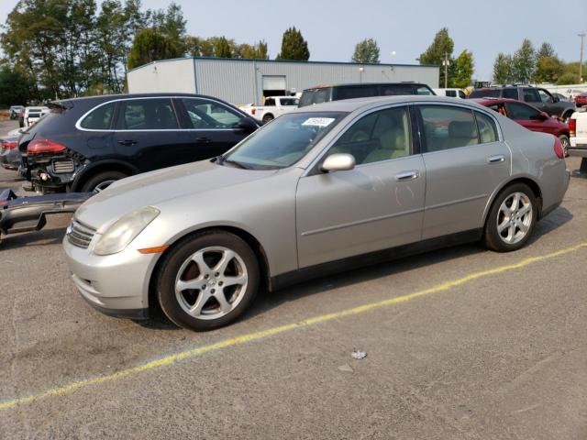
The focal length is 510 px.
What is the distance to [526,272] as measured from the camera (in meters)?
4.60

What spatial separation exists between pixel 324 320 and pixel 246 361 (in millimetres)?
768

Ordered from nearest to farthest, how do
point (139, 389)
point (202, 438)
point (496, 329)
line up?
point (202, 438) → point (139, 389) → point (496, 329)

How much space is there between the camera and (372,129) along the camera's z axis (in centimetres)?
431

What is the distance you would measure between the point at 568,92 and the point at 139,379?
173 ft

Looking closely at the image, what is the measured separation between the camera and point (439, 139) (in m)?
4.59

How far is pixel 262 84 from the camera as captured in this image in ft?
137

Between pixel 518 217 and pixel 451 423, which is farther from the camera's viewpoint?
pixel 518 217

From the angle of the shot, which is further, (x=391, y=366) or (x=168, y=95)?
(x=168, y=95)

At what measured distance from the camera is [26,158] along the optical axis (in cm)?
665

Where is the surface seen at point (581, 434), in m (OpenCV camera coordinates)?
(1.37, 1.02, 2.44)

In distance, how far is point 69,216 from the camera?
25.0 ft

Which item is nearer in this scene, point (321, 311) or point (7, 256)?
point (321, 311)

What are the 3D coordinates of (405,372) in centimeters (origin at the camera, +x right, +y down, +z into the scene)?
(66, 90, 302)

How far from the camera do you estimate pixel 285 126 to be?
4.68 meters

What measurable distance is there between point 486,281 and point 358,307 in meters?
1.25

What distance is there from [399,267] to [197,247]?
6.99 feet

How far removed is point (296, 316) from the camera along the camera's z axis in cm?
383

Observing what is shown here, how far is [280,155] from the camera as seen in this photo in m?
4.25

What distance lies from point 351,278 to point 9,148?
29.9ft

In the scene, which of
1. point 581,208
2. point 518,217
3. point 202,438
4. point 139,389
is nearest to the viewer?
point 202,438

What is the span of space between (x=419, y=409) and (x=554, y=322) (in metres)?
1.54

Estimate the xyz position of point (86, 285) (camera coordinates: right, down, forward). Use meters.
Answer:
(-1.41, 0.45, 3.51)
